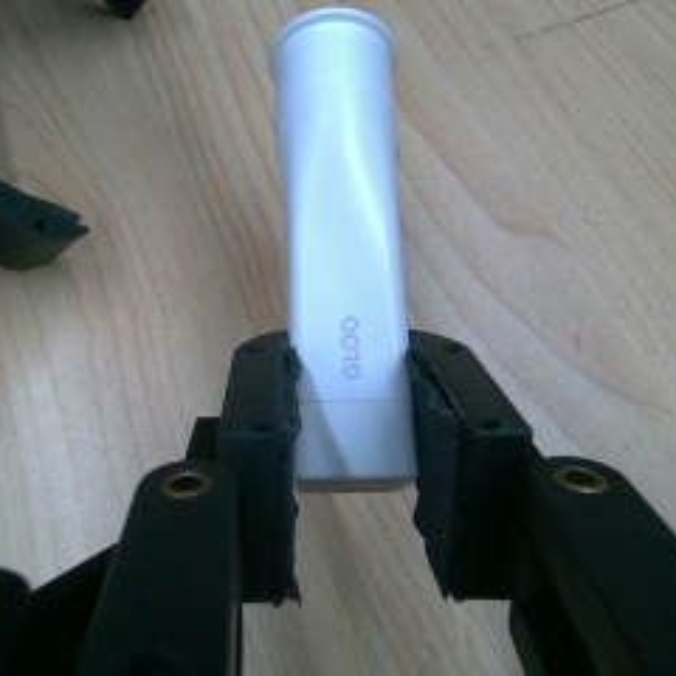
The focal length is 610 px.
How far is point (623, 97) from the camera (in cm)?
18.3
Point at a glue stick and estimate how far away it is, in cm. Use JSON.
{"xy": [342, 223], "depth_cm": 10.1}
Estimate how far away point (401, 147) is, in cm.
17.5
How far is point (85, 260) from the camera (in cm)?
16.0
